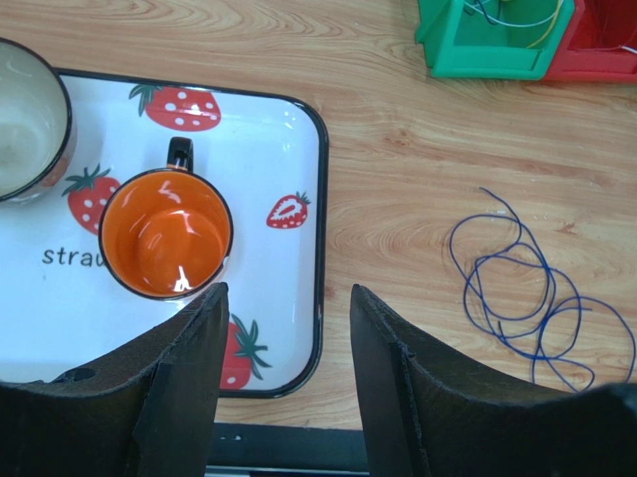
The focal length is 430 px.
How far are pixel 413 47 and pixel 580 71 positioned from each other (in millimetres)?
173

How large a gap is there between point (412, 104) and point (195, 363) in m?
0.41

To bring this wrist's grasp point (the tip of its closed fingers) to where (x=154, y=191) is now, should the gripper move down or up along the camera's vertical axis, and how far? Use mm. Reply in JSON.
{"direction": "up", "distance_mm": 55}

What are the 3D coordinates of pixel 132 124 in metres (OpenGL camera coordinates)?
(-0.166, 0.102, -0.374)

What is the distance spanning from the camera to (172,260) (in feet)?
1.16

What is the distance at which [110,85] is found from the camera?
37.1 centimetres

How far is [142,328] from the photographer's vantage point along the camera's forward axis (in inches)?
13.53

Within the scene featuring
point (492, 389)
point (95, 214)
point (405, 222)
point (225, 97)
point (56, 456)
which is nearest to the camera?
point (56, 456)

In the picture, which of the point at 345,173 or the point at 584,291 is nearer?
the point at 345,173

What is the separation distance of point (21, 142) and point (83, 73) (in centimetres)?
8.0

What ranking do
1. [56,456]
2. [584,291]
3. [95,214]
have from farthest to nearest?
[584,291] > [95,214] > [56,456]

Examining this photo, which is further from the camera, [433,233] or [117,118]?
[433,233]

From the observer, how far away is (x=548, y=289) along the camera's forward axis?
43.5cm

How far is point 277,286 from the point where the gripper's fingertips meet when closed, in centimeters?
22.7

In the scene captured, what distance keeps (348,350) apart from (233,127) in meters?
0.23

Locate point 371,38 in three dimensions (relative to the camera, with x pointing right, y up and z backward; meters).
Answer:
(0.054, 0.207, -0.450)

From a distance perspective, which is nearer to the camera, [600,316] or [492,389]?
[492,389]

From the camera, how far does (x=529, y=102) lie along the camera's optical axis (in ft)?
1.56

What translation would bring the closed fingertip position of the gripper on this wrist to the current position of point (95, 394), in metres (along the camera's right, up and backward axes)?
(-0.017, 0.001, 0.098)

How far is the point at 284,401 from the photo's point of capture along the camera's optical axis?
36.0cm

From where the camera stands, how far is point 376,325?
107 millimetres

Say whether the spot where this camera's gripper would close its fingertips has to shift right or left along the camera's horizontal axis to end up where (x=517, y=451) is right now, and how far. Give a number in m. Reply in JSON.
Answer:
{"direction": "right", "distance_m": 0.032}

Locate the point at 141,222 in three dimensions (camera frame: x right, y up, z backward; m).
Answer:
(-0.142, 0.013, -0.334)

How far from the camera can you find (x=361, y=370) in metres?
0.12

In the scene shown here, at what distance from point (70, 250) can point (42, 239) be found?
24 millimetres

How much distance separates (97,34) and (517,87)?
43.0 centimetres

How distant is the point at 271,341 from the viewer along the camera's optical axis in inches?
14.27
